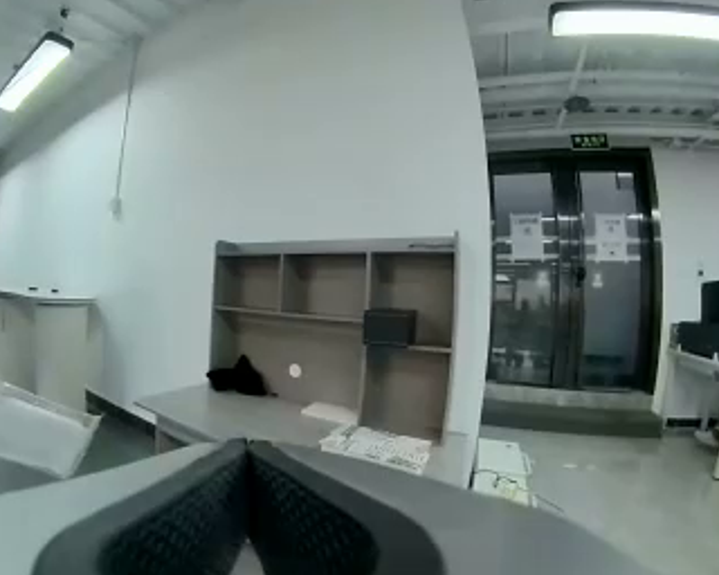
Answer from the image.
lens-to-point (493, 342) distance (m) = 3.78
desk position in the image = (246, 414)
